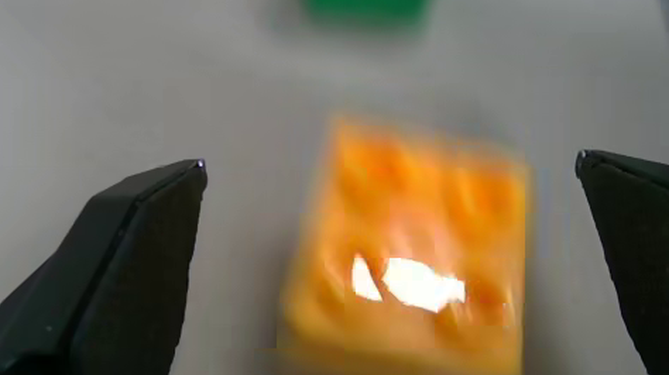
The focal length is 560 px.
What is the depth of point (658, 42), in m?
0.15
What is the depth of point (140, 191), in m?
0.08
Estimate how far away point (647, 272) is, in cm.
7.8
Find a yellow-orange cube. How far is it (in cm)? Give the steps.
Position in the image: (402, 299)
Edges: (302, 244), (522, 284)
Apparent size = sqrt((522 - 302)**2 + (284 - 244)**2) = 224 px
Actual size ~ 3.6 cm
Distance = focal length * actual size / apparent size = 560 * 3.6 / 224 = 9.0 cm
